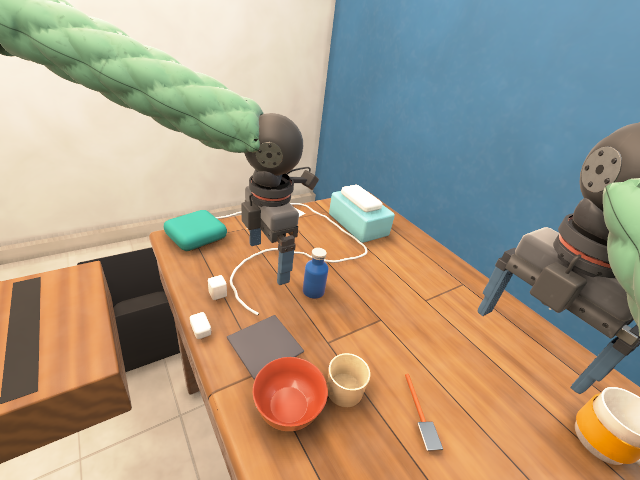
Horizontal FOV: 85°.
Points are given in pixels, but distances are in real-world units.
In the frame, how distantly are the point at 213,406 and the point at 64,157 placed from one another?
164.4 centimetres

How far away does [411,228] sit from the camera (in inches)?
43.40

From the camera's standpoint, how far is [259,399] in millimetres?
557

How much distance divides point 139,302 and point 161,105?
1243 mm

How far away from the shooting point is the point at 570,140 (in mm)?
1119

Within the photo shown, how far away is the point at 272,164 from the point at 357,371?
38.8 centimetres

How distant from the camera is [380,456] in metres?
0.530

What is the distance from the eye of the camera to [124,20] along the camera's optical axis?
4.919 ft

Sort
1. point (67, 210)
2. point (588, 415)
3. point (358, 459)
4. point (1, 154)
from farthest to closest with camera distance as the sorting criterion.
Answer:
point (67, 210), point (1, 154), point (588, 415), point (358, 459)

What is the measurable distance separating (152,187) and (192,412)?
125.0 centimetres

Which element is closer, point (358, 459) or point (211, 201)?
point (358, 459)

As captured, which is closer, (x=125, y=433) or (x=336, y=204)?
(x=336, y=204)

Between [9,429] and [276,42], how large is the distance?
1.919m

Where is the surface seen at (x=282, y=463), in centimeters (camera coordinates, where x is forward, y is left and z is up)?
(50.6, 5.5, -32.6)

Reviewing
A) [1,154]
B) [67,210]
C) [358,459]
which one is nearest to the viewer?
[358,459]

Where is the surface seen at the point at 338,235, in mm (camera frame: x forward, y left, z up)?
(1020, -54, 13)

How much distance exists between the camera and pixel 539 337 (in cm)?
77.6

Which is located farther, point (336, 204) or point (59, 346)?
point (336, 204)

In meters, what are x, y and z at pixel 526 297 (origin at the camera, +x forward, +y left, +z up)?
(1.359, -0.808, -0.225)

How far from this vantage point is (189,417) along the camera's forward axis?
1.227 m

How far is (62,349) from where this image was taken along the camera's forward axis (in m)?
0.658

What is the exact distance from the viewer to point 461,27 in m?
1.346

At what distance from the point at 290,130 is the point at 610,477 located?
0.724 m
